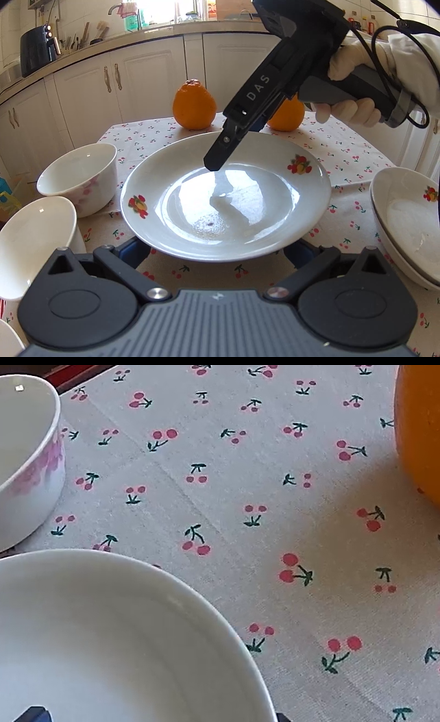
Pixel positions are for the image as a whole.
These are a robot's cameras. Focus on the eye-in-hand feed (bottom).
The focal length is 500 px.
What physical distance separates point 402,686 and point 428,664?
0.01 meters

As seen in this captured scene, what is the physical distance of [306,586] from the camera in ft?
0.69

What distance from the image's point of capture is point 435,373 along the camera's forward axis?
17.5 cm

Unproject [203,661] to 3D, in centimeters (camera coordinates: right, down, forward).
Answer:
(-0.4, 3.3, 14.0)

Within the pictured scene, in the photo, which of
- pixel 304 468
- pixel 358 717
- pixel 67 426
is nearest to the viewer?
pixel 358 717

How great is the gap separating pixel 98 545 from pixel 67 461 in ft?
0.23

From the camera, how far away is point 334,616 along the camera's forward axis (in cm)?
19.9

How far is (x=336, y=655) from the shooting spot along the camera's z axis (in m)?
0.19

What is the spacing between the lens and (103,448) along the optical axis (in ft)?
0.92

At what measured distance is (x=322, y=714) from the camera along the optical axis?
0.18 meters

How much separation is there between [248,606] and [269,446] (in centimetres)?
9.1

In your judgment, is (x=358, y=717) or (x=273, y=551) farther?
(x=273, y=551)

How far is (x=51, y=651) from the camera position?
163mm

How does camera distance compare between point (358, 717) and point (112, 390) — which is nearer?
point (358, 717)

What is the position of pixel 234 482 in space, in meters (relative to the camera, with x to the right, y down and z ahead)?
(0.007, -0.030, 0.249)

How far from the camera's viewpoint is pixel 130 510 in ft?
0.81

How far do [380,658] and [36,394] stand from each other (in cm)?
20.6
